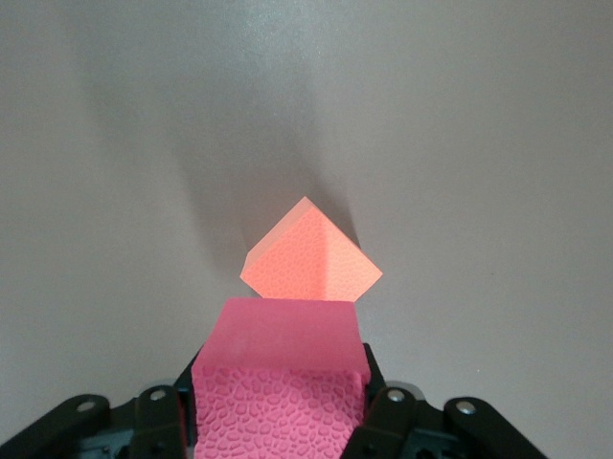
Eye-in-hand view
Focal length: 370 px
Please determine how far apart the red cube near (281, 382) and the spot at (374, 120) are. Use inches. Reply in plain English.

The estimated distance from the spot at (374, 120) to the red cube near (281, 382) is 8 in.

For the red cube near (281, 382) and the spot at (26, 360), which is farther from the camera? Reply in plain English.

Of the red cube near (281, 382) and the spot at (26, 360), the one with the larger depth is the spot at (26, 360).

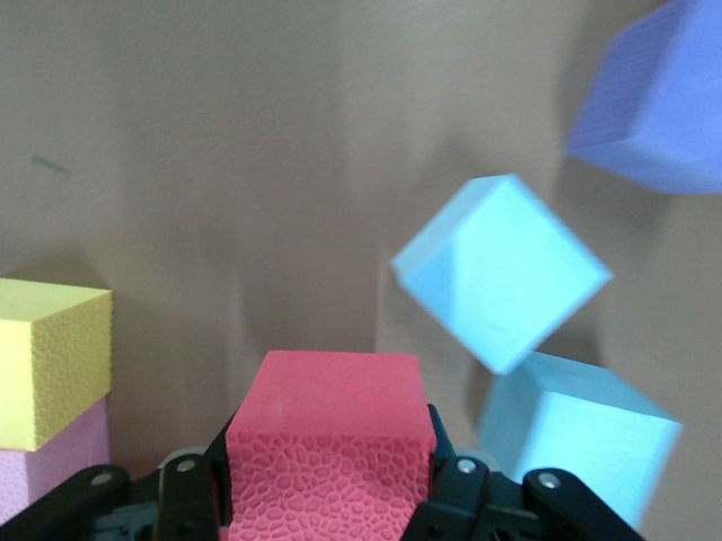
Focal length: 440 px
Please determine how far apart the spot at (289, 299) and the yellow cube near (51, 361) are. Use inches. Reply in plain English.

The estimated distance from the yellow cube near (51, 361) to the spot at (289, 299) is 4 in.

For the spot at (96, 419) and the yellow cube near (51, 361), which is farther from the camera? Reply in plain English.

Of the spot at (96, 419) and the yellow cube near (51, 361), the one with the larger depth is the spot at (96, 419).

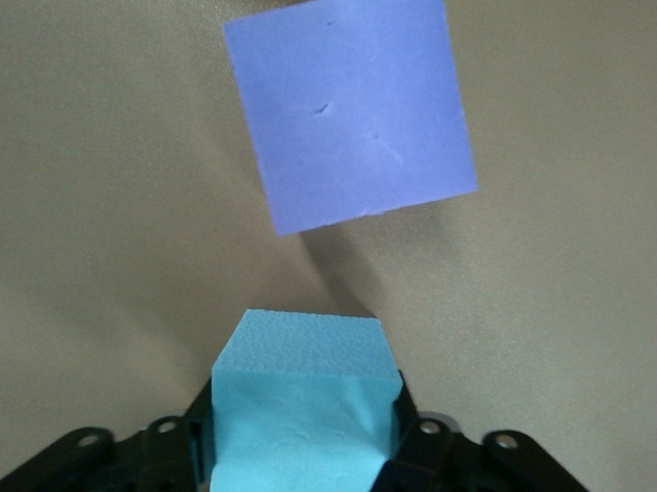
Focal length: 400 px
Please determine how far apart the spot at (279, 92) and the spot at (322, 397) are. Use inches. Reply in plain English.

The estimated distance from the spot at (322, 397) to the spot at (279, 92) is 4 in.

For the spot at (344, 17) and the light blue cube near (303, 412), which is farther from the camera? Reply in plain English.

Of the spot at (344, 17) and the light blue cube near (303, 412), the one with the larger depth is the light blue cube near (303, 412).

